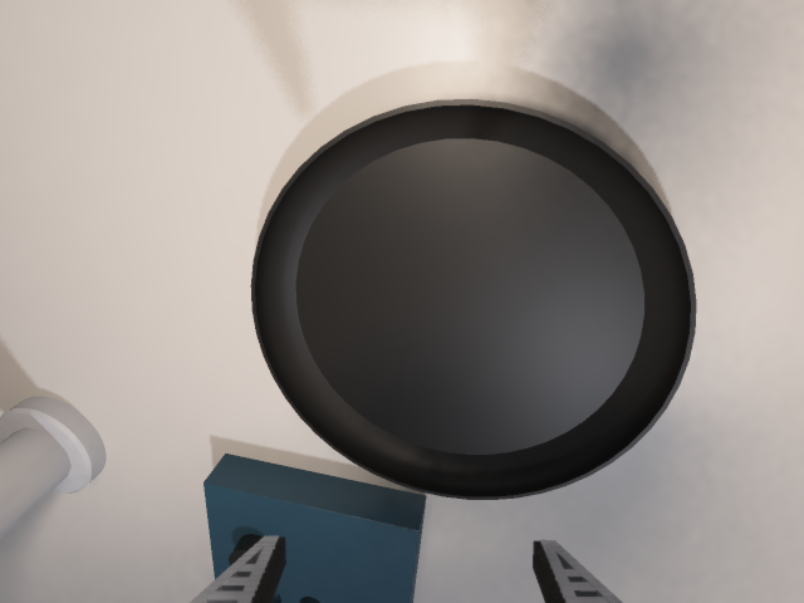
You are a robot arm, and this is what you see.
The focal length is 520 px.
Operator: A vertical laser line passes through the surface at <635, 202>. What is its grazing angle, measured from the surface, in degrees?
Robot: 50
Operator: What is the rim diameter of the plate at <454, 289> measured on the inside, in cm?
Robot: 24.9
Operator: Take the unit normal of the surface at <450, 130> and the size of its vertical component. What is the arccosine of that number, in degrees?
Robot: 29
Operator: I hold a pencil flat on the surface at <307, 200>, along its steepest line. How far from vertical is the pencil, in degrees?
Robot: 56
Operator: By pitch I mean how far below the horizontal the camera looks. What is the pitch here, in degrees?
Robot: 63
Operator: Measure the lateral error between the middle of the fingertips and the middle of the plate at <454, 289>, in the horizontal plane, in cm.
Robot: 0.3
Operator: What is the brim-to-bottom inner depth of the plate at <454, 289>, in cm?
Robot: 2.1
